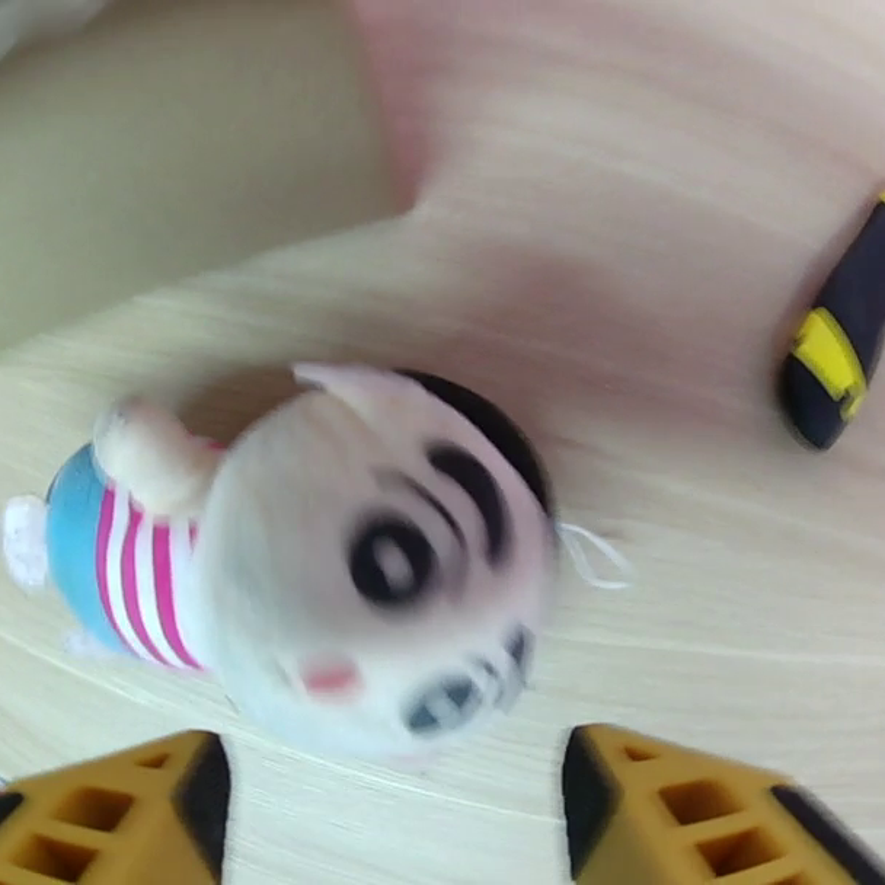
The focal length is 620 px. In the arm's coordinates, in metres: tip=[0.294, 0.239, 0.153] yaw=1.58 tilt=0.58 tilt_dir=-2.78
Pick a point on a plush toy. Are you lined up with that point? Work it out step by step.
Plush toy: pixel (376, 613)
Where the gripper would land: (434, 691)
Offset right in the image ≈ -0.011 m
Offset up in the image ≈ 0.019 m
Image right, in the arm's axes = (cos(yaw), sin(yaw)) = (cos(1.58), sin(1.58)) = (-0.009, 1.000)
Image up, in the arm's axes = (-sin(yaw), cos(yaw)) = (-1.000, -0.009)
Move = offset right · image right + offset up · image up = -0.011 · (-0.009, 1.000) + 0.019 · (-1.000, -0.009) = (-0.019, -0.011) m
Target = tip + move = (0.294, 0.239) + (-0.019, -0.011) = (0.275, 0.228) m
Distance to move = √((-0.019)² + (-0.011)²) = 0.022 m
Lined up (within 0.02 m)? 0.022 ≥ 0.02, so no
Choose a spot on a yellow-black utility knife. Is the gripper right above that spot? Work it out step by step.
Yellow-black utility knife: pixel (830, 367)
Where the gripper would land: (434, 691)
Offset right in the image ≈ 0.150 m
Offset up in the image ≈ 0.088 m
Image right, in the arm's axes = (cos(yaw), sin(yaw)) = (cos(1.58), sin(1.58)) = (-0.009, 1.000)
Image up, in the arm's axes = (-sin(yaw), cos(yaw)) = (-1.000, -0.009)
Move = offset right · image right + offset up · image up = 0.150 · (-0.009, 1.000) + 0.088 · (-1.000, -0.009) = (-0.089, 0.149) m
Target = tip + move = (0.294, 0.239) + (-0.089, 0.149) = (0.205, 0.388) m
Distance to move = √((-0.089)² + 0.149²) = 0.174 m
Lined up (within 0.02 m)? 0.174 ≥ 0.02, so no
